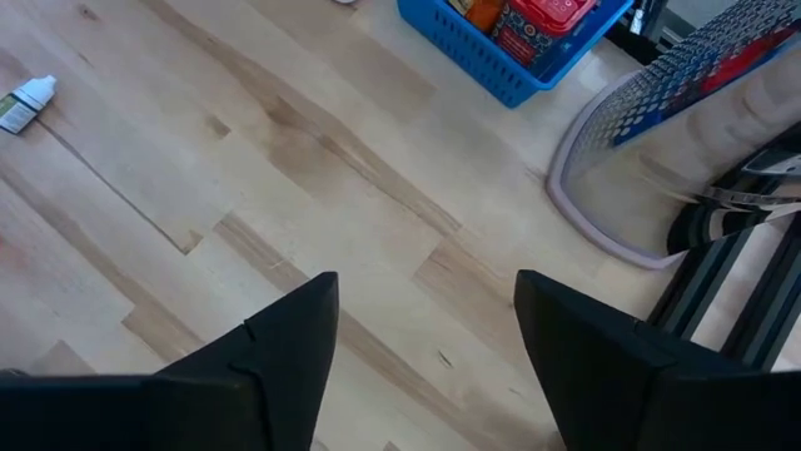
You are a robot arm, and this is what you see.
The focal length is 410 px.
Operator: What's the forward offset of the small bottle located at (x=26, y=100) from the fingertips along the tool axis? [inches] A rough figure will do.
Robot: 8in.
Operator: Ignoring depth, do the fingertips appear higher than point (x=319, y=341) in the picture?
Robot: Yes.
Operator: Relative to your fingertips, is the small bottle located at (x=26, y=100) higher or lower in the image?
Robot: Higher.
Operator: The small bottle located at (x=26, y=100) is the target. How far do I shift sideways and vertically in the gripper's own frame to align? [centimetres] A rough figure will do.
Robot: 27cm to the left, 4cm up.
